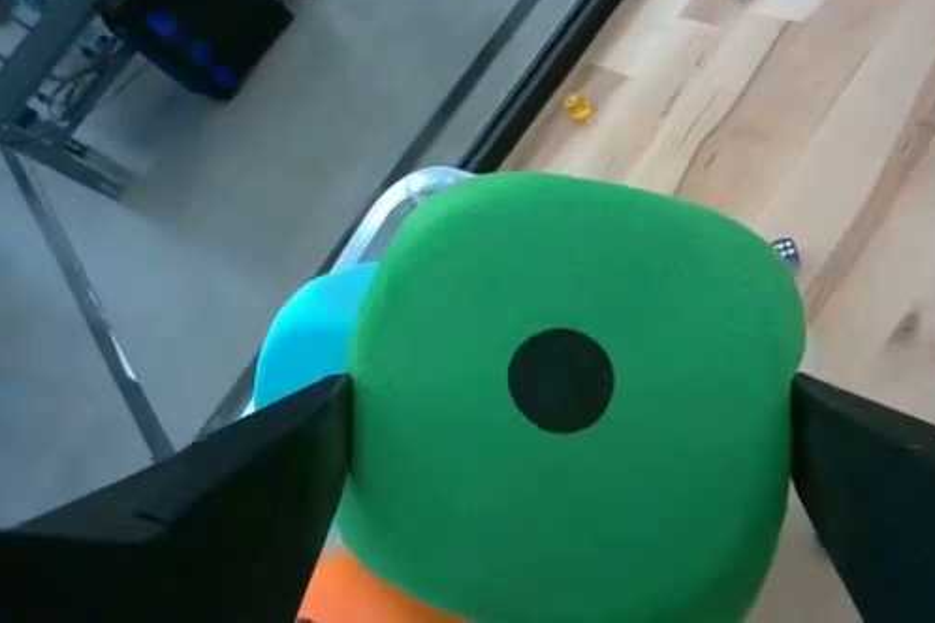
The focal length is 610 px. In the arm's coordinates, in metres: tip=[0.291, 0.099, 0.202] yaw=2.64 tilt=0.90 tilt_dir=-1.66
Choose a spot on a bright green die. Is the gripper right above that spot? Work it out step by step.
Bright green die: at (574, 379)
Spot straight below the gripper: (569, 396)
Gap right in the image ≈ 0.006 m
Gap up in the image ≈ -0.001 m
Image right, in the arm's axes = (cos(yaw), sin(yaw)) = (cos(2.64), sin(2.64)) = (-0.877, 0.481)
Image up, in the arm's axes = (-sin(yaw), cos(yaw)) = (-0.481, -0.877)
Move = gap right × image right + gap up × image up = 0.006 × (-0.877, 0.481) + (-0.001) × (-0.481, -0.877) = (-0.005, 0.004) m
Target = tip + move = (0.291, 0.099) + (-0.005, 0.004) = (0.286, 0.103) m
Length of the move = √((-0.005)² + 0.004²) = 0.006 m
Lined up (within 0.02 m)? 0.006 < 0.02, so yes
